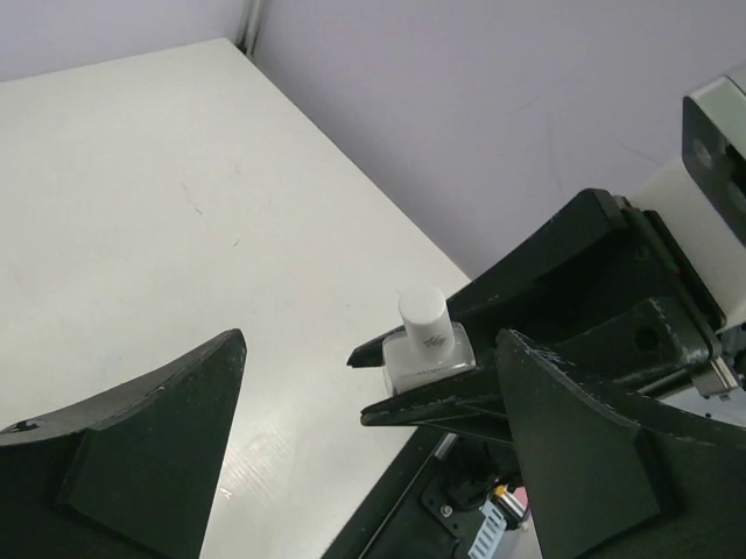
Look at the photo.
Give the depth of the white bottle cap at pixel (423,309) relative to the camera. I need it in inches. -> Estimated at 6.5 in.
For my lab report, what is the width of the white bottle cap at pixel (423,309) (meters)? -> Approximately 0.016 m.
